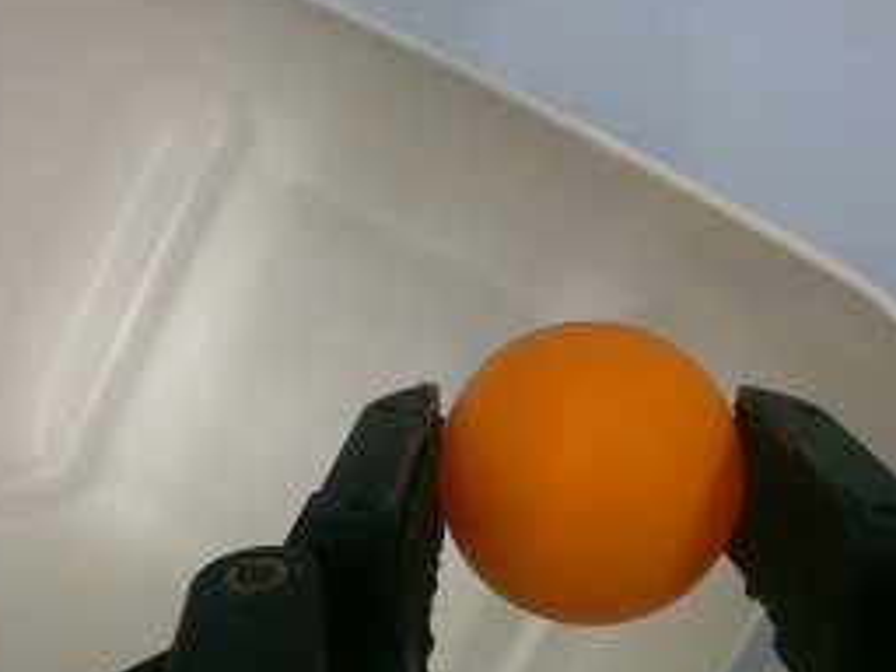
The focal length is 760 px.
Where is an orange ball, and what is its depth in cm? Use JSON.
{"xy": [589, 467], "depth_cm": 7.6}
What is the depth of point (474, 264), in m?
0.266
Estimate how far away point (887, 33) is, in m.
0.247
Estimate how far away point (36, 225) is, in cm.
25.3
